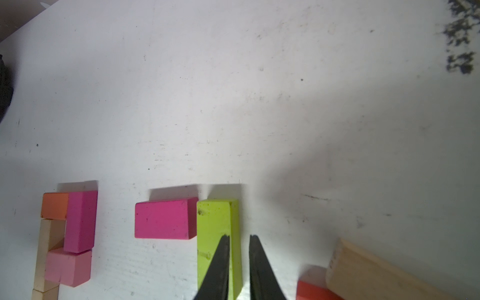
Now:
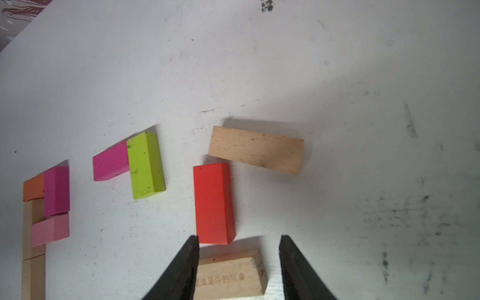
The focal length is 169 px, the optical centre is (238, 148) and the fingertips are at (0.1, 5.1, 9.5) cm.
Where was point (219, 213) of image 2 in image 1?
out of view
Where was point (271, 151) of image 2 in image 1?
out of view
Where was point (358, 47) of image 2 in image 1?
out of view
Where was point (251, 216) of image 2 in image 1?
out of view
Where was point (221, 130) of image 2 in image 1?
[360, 259]
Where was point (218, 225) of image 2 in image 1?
out of view
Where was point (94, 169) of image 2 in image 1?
[135, 222]
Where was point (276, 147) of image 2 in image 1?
out of view
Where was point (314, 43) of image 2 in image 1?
out of view
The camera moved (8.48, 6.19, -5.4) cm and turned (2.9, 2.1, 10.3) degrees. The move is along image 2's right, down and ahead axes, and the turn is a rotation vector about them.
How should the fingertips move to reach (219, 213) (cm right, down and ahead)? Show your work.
In image 1: out of view, so can't triangulate
Depth by eye: about 13.6 cm
Right of the camera: about -1.5 cm
Down from the camera: about 4.9 cm
From the fingertips = (right, down, depth) - fingertips = (-1.5, 4.9, 13.6) - (0.1, 5.1, 9.5) = (-1.6, -0.2, 4.1) cm
Is that point where the fingertips would close? no
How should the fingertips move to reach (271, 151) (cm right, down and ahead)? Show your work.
In image 1: out of view, so can't triangulate
Depth by eye: about 12.6 cm
Right of the camera = (x - centre x) * depth / focal length = (271 - 238) * 12.6 / 169 = 2.5 cm
Down from the camera = (y - centre y) * depth / focal length = (151 - 148) * 12.6 / 169 = 0.2 cm
From the fingertips = (right, down, depth) - fingertips = (2.5, 0.2, 12.6) - (0.1, 5.1, 9.5) = (2.4, -4.9, 3.1) cm
Is that point where the fingertips would close? no
